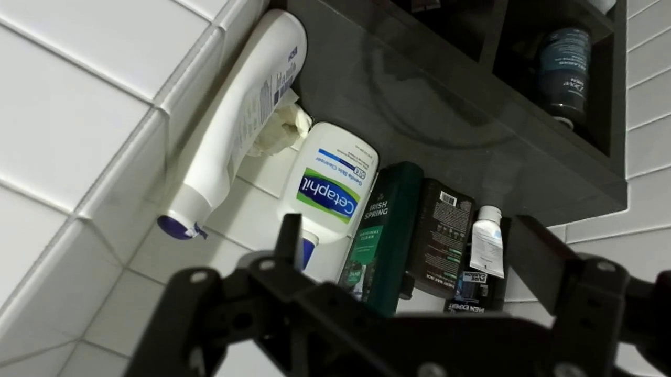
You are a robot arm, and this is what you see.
From the tall white bottle near (252, 104) to the green Irish Spring bottle near (388, 224) it is 21.4 centimetres.
In this image, the depth of the white Cetaphil bottle near (330, 178) is roughly 44.5 centimetres.
Measured along its longest side, the brown bottle near (443, 235) is about 13.7 centimetres.
Of the tall white bottle near (252, 104) and the Dove can near (566, 73), the one sitting further away is the Dove can.
